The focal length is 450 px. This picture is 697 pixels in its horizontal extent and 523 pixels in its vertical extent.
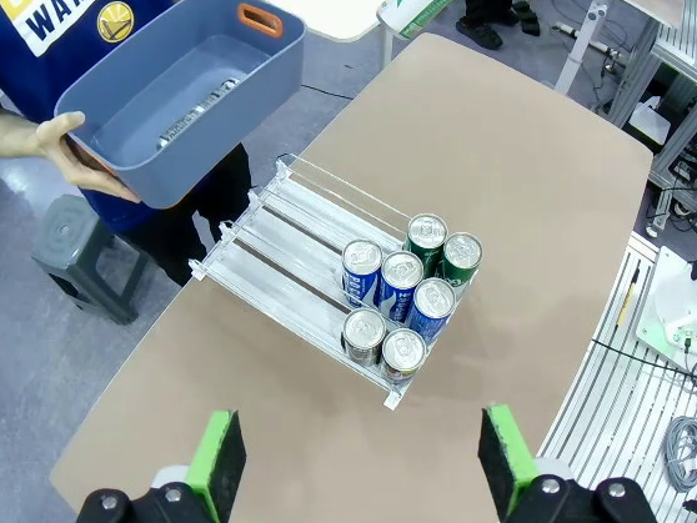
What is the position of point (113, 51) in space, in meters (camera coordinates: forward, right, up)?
(0.473, -0.299, 0.267)

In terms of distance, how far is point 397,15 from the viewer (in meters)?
0.430

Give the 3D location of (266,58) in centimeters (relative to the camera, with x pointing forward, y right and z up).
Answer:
(57.1, -11.4, 28.1)

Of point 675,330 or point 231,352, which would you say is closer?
point 231,352

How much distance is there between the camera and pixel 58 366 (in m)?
1.509

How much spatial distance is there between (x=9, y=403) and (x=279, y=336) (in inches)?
62.61

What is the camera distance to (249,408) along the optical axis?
615mm

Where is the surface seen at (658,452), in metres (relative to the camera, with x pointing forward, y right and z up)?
(0.676, 0.608, -0.371)

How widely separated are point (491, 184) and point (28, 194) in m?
2.201

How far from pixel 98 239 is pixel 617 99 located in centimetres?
207.9

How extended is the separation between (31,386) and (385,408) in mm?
1622

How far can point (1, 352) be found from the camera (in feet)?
4.987

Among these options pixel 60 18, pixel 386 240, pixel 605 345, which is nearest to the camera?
pixel 60 18

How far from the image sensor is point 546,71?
220.1 cm

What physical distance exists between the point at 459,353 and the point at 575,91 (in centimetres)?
212.9

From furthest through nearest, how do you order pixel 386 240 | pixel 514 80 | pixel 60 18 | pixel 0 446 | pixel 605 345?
pixel 0 446 > pixel 514 80 > pixel 605 345 > pixel 386 240 > pixel 60 18

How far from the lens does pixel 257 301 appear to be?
0.678 m

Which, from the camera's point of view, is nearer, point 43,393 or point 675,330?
point 675,330

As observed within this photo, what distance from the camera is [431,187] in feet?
2.507

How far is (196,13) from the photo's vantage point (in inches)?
21.29

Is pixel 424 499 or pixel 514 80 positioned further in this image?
pixel 514 80

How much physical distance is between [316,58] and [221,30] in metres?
1.802

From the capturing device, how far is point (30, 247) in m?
1.742
